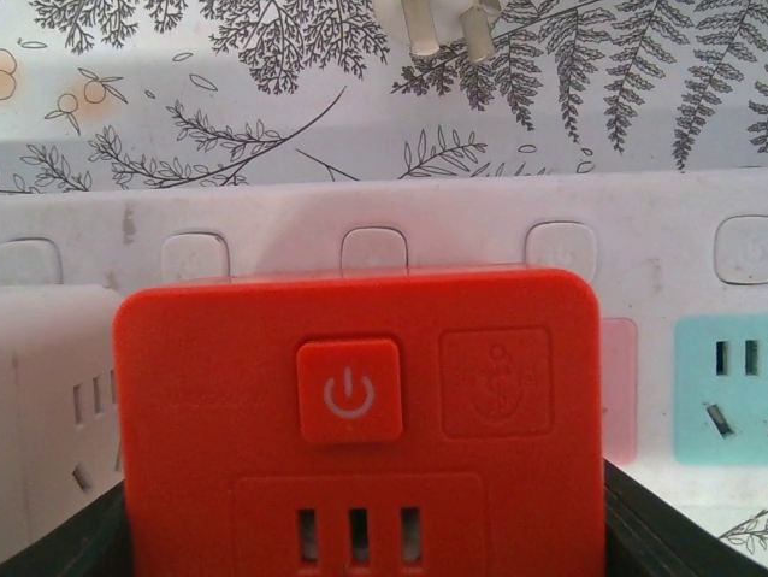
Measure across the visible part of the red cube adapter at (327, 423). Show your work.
Actual size ≈ 5.9 cm
Opposite edges: (122, 423), (600, 423)
Size in pixels = 600 − 122 = 478 px
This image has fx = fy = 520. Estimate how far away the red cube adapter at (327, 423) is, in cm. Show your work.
Depth = focal length × actual size ÷ size in pixels = 520 × 5.9 ÷ 478 = 6.4 cm
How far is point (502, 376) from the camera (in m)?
0.062
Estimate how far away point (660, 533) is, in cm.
6.2
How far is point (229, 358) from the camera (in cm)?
6.3
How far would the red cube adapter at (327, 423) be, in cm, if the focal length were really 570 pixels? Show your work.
Depth = focal length × actual size ÷ size in pixels = 570 × 5.9 ÷ 478 = 7.0 cm
